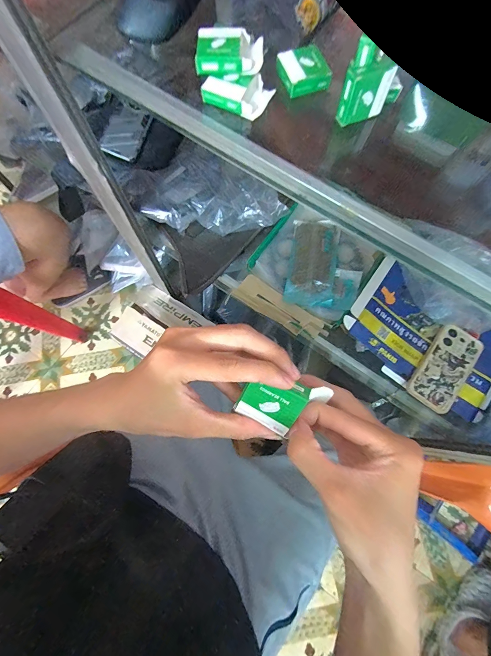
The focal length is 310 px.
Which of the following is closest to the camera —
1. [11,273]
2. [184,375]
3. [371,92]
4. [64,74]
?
[184,375]

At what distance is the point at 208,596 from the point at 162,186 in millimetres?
676

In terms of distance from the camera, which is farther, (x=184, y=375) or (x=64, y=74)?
(x=64, y=74)

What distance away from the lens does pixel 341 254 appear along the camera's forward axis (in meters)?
0.669

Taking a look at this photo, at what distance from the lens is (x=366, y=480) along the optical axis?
0.678ft

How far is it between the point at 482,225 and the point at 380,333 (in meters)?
0.244

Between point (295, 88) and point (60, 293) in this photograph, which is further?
point (60, 293)

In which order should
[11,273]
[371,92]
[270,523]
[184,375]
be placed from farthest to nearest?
1. [11,273]
2. [270,523]
3. [371,92]
4. [184,375]

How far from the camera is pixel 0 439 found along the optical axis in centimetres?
27.7

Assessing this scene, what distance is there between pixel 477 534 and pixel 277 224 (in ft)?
3.366

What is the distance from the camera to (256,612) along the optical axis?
15.86 inches

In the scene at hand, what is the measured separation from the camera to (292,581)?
1.409 ft

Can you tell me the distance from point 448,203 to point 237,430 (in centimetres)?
55.8

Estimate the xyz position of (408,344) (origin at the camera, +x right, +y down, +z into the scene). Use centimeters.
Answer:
(30.7, 3.0, 58.5)

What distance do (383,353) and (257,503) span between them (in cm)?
34.3

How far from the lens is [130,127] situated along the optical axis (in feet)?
2.038

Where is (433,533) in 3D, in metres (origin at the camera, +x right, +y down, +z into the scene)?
(0.543, 0.592, 0.898)

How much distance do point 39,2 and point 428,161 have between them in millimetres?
602

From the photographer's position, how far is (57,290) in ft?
3.459

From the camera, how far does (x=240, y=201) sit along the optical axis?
64.2 cm

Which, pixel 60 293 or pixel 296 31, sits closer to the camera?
pixel 296 31

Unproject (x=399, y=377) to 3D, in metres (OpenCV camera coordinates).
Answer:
(0.289, 0.093, 0.580)

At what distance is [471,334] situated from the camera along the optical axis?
587 mm
